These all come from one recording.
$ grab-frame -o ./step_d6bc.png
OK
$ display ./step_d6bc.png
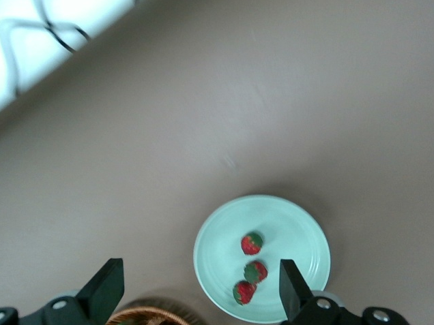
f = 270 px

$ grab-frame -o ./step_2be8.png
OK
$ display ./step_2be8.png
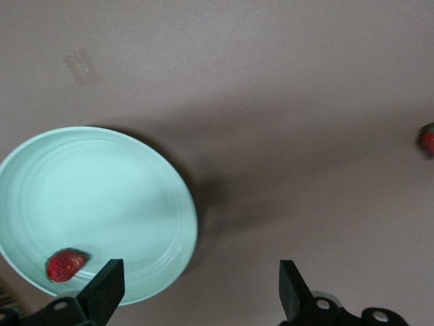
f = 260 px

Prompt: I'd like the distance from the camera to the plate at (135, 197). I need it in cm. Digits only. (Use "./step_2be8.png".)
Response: 27.3

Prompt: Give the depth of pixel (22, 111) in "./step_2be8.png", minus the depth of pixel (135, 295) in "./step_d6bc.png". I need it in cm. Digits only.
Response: -20.0

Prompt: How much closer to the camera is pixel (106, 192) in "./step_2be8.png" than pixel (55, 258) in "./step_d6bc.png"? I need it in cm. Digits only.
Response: 19.3

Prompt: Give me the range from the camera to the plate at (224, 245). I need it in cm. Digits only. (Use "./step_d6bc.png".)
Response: 41.0

